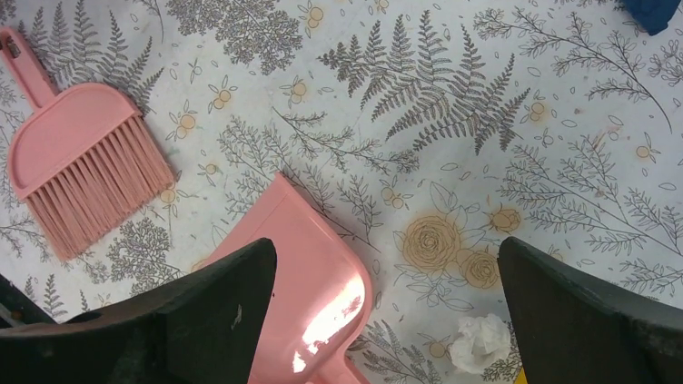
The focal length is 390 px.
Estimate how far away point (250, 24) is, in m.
0.308
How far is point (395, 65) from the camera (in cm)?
29.5
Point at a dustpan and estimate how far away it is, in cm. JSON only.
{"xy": [319, 310], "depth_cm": 29.5}
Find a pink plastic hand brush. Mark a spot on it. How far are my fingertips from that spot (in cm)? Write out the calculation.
Where the fingertips would meet: pixel (386, 247), depth: about 14.9 cm
Pink plastic hand brush: pixel (89, 169), depth: about 31.1 cm
Forward = object depth - fingertip depth = 31.1 - 14.9 = 16.2 cm
Right of the fingertips: about -23.9 cm
Down from the fingertips: about -4.2 cm
Straight-line distance = sqrt(forward^2 + right^2 + down^2) = sqrt(16.2^2 + (-23.9)^2 + (-4.2)^2) = 29.2 cm
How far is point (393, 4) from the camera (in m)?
0.296
